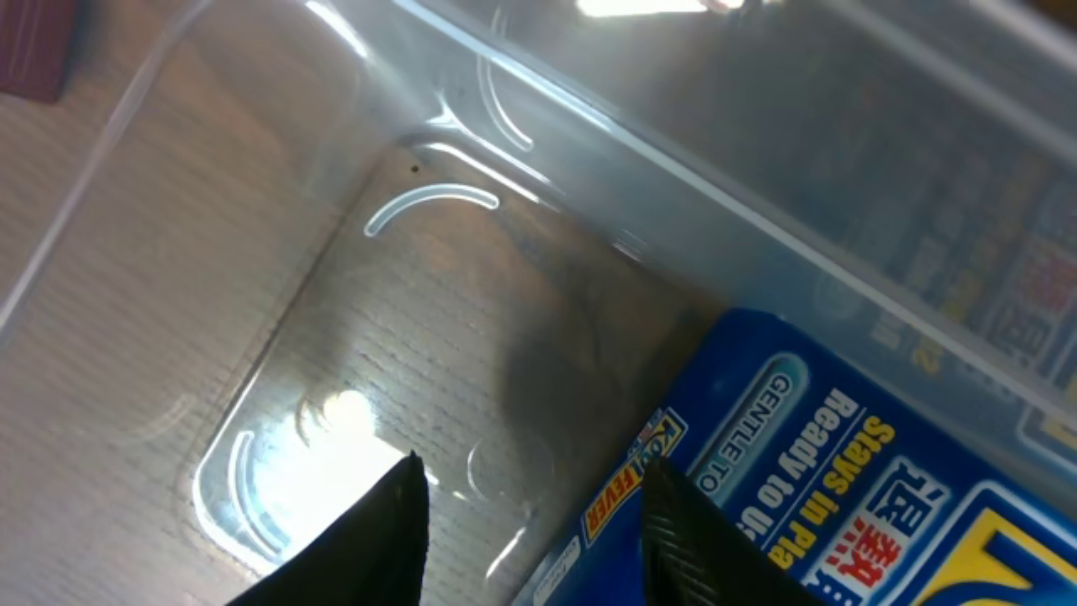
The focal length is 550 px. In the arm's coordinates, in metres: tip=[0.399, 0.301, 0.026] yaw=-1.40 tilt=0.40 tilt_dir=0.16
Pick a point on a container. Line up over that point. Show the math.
Container: at (428, 207)
Where the gripper would land: (532, 441)
Error right in the image ≈ -0.024 m
Error up in the image ≈ 0.055 m
Image right, in the arm's axes = (cos(yaw), sin(yaw)) = (cos(-1.40), sin(-1.40)) = (0.170, -0.985)
Image up, in the arm's axes = (-sin(yaw), cos(yaw)) = (0.985, 0.170)
Move = error right * image right + error up * image up = -0.024 * (0.170, -0.985) + 0.055 * (0.985, 0.170) = (0.050, 0.033) m
Goal = tip + move = (0.399, 0.301) + (0.050, 0.033) = (0.449, 0.334) m
Length of the move = sqrt(0.050^2 + 0.033^2) = 0.060 m
Lined up to begin with (within 0.02 m)? 0.060 >= 0.02, so no
